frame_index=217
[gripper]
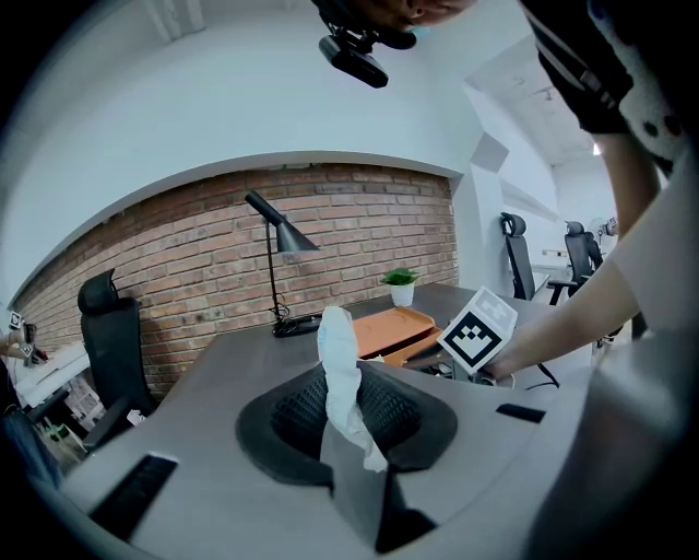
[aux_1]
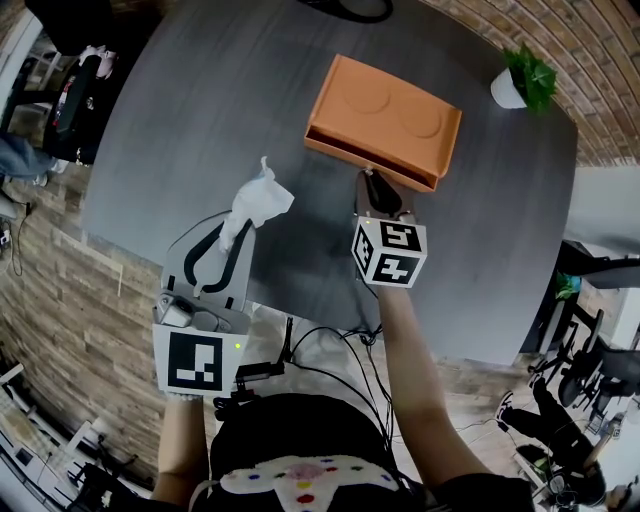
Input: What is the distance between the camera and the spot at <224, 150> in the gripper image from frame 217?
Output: Depth: 17.1 in.
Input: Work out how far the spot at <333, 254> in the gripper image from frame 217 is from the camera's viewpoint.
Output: I'd say 29.9 in.
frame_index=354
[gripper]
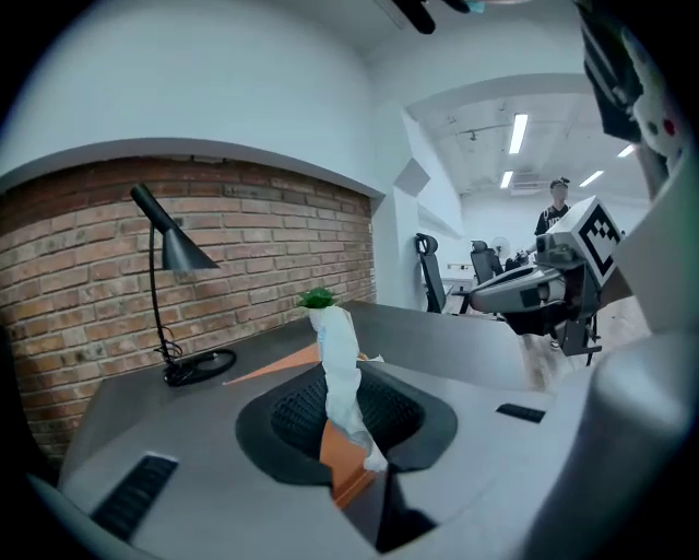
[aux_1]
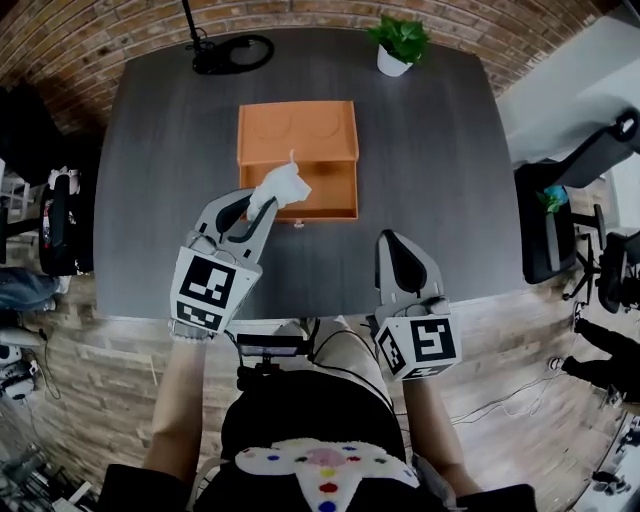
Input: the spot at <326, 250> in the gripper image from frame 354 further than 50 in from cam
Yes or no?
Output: No
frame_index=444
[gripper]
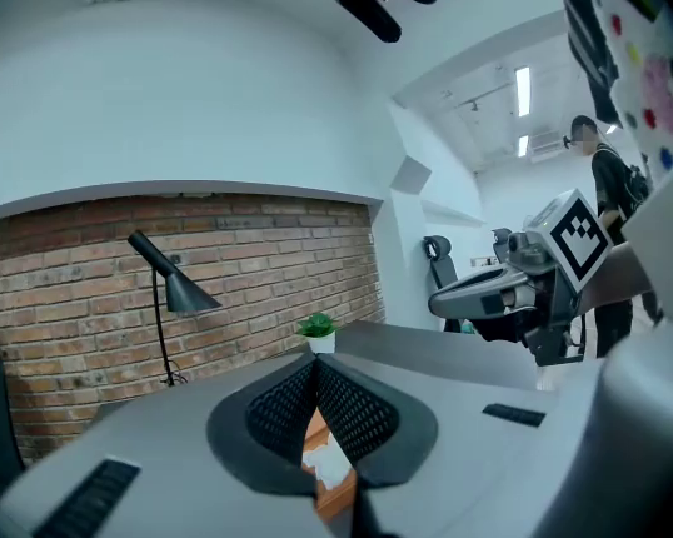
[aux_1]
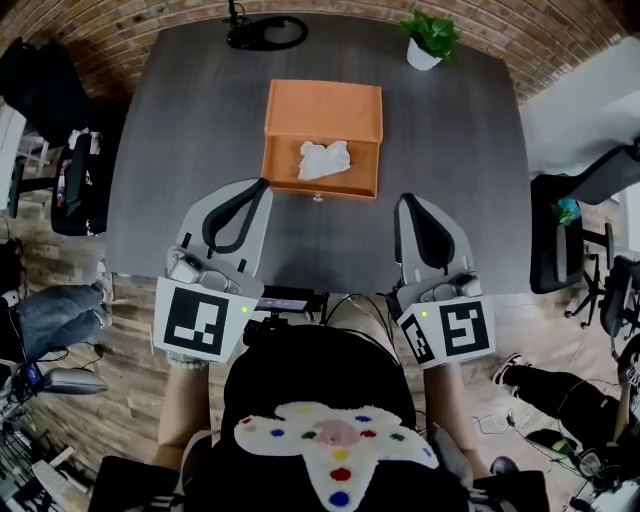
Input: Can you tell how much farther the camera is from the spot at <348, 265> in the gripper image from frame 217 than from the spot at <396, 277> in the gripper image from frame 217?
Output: Close to 5.4 in.
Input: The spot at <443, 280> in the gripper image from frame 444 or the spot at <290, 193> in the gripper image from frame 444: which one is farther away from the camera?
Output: I think the spot at <443, 280> in the gripper image from frame 444.
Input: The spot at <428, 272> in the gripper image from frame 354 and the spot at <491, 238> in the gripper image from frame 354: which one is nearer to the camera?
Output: The spot at <428, 272> in the gripper image from frame 354 is in front.
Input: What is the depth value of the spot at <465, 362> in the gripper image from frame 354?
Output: About 13.8 in from the camera.
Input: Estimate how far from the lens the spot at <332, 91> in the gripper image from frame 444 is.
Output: 36.7 in or so.
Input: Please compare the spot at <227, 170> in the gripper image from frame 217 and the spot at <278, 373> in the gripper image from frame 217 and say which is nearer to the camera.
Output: the spot at <278, 373> in the gripper image from frame 217
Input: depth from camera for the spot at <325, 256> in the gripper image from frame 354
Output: It's about 33.8 in away.
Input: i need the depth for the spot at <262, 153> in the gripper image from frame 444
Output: Close to 24.3 in.
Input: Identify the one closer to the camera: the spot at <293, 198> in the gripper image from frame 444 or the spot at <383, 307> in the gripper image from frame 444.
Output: The spot at <293, 198> in the gripper image from frame 444, it seems.
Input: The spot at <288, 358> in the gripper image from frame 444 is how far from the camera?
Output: About 28.1 in from the camera.
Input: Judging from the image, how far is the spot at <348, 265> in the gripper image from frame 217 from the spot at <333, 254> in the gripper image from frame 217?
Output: Close to 3.6 in.
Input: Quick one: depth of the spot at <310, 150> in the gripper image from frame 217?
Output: It's about 21.3 in away.
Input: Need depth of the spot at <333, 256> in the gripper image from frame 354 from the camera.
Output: The camera is 35.3 in from the spot at <333, 256> in the gripper image from frame 354.
